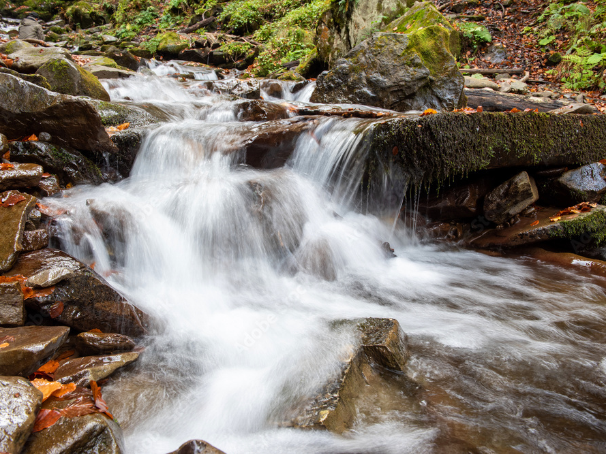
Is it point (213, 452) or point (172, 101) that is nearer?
point (213, 452)

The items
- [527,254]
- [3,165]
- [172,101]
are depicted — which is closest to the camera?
[3,165]

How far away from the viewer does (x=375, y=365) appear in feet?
8.66

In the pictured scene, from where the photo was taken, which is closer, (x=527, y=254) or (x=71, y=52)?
(x=527, y=254)

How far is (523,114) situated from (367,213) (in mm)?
2644

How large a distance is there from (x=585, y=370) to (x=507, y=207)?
313cm

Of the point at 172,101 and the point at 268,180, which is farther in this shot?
the point at 172,101

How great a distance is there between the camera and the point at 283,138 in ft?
17.6

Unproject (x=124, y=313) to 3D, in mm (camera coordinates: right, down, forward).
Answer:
(-1561, 758, 3039)

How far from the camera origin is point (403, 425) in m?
2.20

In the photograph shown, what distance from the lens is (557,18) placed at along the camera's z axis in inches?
443

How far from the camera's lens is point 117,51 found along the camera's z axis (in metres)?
11.9

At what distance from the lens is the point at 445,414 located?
2.26 m

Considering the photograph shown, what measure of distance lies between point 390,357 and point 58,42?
20.8 metres

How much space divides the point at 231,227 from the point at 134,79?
6823 mm

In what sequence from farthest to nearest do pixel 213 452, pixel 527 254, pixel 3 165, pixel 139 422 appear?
pixel 527 254
pixel 3 165
pixel 139 422
pixel 213 452

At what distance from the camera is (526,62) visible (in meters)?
11.1

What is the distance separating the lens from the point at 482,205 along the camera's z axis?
5.49 meters

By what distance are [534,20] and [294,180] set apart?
13.1 meters

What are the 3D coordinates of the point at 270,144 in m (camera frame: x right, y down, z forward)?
(-0.50, -1.28, 5.36)

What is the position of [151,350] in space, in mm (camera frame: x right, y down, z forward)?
(-1300, 1062, 2986)

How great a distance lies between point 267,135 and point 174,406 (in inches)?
156

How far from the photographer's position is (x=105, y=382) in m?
2.46
